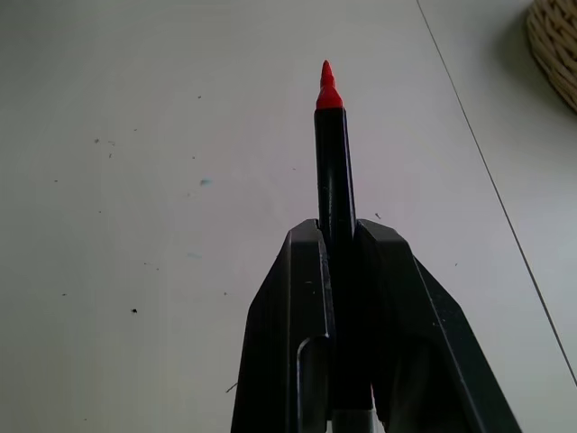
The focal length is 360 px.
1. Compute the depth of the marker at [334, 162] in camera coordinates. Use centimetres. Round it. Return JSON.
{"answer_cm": 10}
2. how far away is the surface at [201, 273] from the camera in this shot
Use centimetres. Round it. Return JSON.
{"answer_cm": 17}
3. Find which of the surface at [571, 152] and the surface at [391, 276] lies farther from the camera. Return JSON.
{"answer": "surface at [571, 152]"}
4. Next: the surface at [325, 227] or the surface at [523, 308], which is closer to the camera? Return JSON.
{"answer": "surface at [325, 227]"}
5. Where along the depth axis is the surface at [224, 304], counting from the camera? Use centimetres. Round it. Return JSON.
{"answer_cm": 17}
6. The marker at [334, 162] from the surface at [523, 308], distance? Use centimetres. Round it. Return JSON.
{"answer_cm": 21}
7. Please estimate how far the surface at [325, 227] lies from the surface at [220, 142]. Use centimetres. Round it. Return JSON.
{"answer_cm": 13}
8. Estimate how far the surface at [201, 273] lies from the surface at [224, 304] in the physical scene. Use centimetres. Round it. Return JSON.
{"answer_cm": 2}
